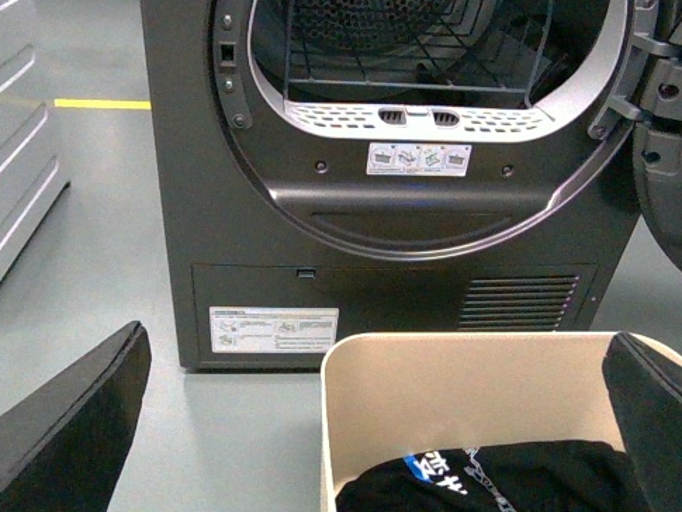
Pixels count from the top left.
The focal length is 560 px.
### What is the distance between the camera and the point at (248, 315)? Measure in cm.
71.5

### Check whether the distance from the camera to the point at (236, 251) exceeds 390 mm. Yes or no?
Yes.

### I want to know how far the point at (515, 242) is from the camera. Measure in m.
0.696

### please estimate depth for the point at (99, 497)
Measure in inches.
3.3

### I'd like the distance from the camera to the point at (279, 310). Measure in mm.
713

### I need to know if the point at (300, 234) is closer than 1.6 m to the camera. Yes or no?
Yes.

